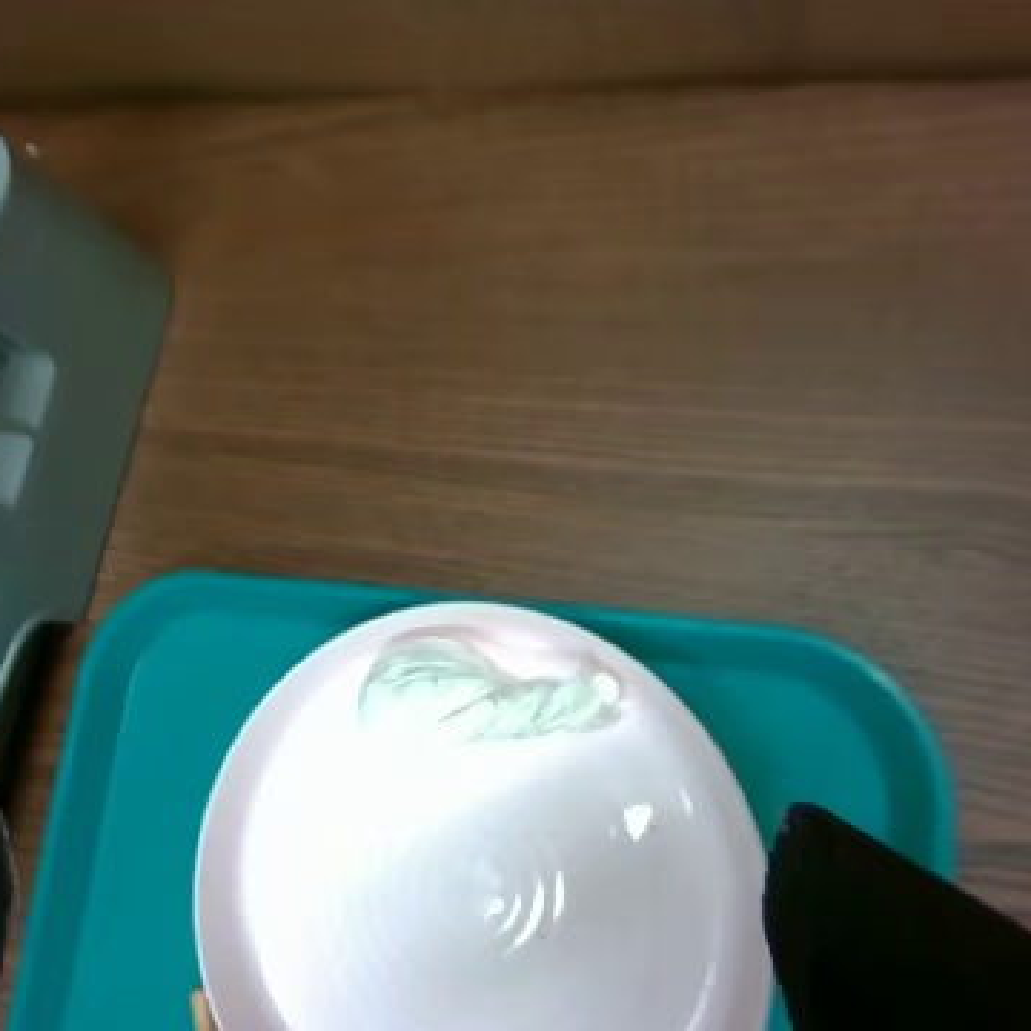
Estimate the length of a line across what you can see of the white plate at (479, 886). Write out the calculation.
Physical size ≈ 18.0 cm
Edge pixels: (207, 817), (751, 817)
Size in pixels = 751 − 207 = 544 px
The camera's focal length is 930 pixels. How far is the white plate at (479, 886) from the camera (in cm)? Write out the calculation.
Distance = focal length × physical size ÷ size in pixels = 930 × 18.0 ÷ 544 = 30.8 cm
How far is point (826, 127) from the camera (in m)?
0.344
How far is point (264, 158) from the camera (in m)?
0.426
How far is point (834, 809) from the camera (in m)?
0.286
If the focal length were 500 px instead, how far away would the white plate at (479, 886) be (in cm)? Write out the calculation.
Distance = focal length × physical size ÷ size in pixels = 500 × 18.0 ÷ 544 = 16.5 cm
